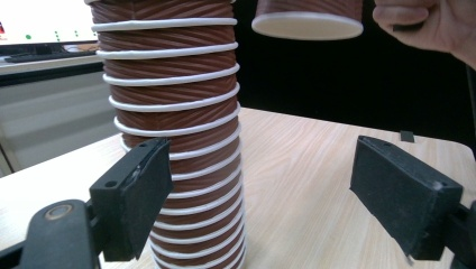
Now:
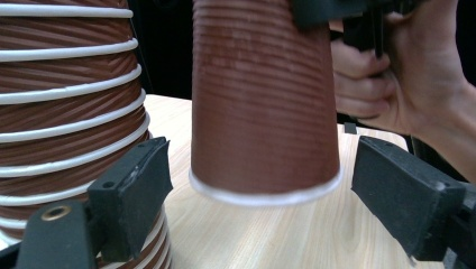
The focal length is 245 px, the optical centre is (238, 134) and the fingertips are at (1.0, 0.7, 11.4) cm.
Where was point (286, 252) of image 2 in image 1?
[347, 245]
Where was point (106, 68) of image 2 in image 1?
[210, 90]
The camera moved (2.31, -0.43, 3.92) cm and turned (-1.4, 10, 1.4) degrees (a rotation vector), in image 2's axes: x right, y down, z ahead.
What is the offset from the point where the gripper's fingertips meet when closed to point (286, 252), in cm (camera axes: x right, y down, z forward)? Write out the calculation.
Match in image 1: (347, 245)
Lens distortion: small
Without the rotation = (347, 245) rotated by (1.4, -10, -1.4) degrees = (301, 230)
Disparity in y = 230 − 252 = -22 px
Pixels from centre = 230 − 134 = 96 px
Depth = (focal length × move down − pixels from centre × move ahead) ÷ disparity = (245 × (-0.43) − 96 × 3.92) ÷ (-22) = (-105.35 − 376.32) ÷ (-22) = -481.67 ÷ (-22) = 21.9 cm
Right of the camera ≈ 4.4 cm
Down from the camera ≈ 10.7 cm
Offset = (right, down, depth) − fingertips = (4.4, 10.7, 21.9) − (1.0, 0.7, 11.4) = (3.4, 10.0, 10.5) cm
Between the fingers? no
